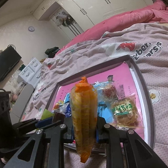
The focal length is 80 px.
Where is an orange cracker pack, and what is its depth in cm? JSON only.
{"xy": [83, 111], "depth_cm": 6.4}
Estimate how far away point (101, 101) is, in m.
0.183
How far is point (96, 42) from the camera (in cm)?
41.9
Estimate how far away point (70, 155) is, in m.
0.134
